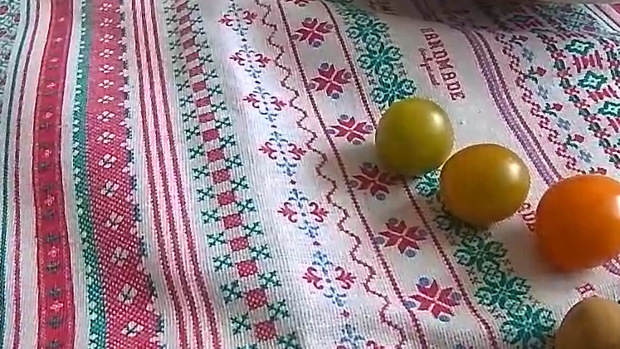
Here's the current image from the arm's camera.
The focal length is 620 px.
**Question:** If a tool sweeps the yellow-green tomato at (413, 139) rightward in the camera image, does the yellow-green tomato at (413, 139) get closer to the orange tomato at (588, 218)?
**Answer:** yes

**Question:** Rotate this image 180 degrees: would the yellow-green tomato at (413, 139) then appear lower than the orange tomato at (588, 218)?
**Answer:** yes

